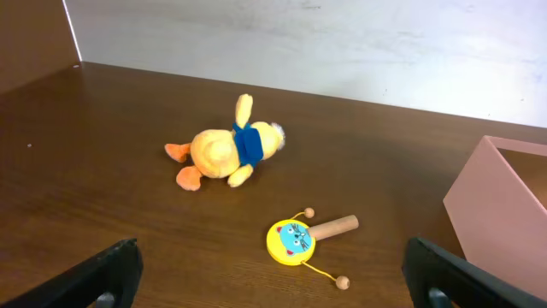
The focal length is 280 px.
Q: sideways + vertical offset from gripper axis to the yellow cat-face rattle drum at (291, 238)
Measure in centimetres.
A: Right: 2 centimetres / down: 13 centimetres.
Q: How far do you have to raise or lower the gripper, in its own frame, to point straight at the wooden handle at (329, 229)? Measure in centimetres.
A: Down: 13 centimetres.
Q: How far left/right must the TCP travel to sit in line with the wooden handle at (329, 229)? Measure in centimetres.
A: Right: 6 centimetres.
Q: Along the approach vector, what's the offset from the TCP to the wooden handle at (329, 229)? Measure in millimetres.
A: Approx. 160 millimetres.
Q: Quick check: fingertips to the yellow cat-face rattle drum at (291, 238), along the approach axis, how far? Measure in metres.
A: Approx. 0.15 metres.
